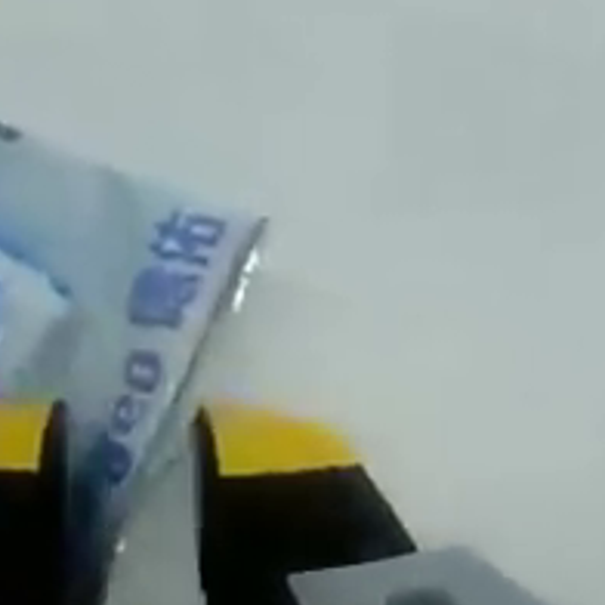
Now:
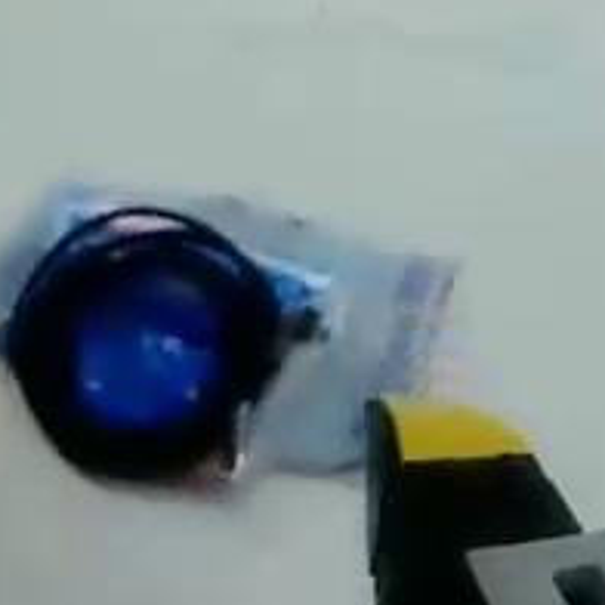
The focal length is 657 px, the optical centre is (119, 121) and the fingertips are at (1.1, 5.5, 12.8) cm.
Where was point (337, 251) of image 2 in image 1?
[76, 194]
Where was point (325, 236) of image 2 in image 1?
[54, 161]
